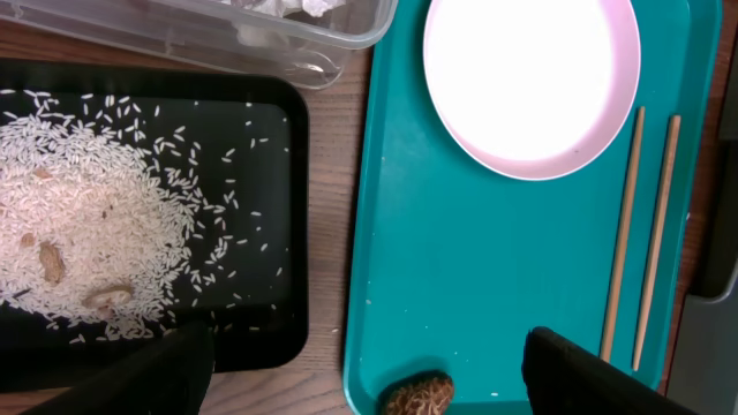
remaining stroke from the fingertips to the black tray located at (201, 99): 19cm
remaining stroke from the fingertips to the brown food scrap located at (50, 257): 13cm
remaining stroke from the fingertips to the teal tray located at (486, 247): 20cm
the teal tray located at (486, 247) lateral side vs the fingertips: right
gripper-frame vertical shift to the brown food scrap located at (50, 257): 6cm down
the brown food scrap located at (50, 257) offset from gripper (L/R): 20cm left
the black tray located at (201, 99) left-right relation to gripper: left
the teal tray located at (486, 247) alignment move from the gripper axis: 10cm right; 9cm down
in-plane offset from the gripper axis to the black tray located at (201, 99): 11cm left; 3cm up
